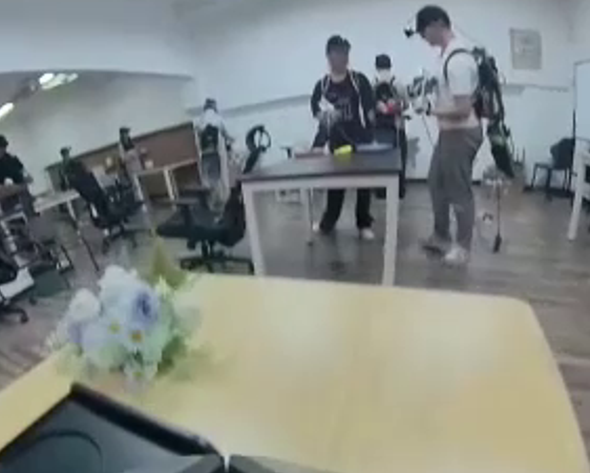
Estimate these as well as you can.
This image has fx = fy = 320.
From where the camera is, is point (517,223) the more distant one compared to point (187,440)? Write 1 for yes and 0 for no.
1
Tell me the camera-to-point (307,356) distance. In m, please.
Approximately 0.34 metres
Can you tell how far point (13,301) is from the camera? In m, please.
Approximately 2.16 metres
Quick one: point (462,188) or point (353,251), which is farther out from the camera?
Point (353,251)
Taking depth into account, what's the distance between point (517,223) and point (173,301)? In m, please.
Approximately 3.53 metres
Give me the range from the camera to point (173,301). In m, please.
Approximately 0.32 metres
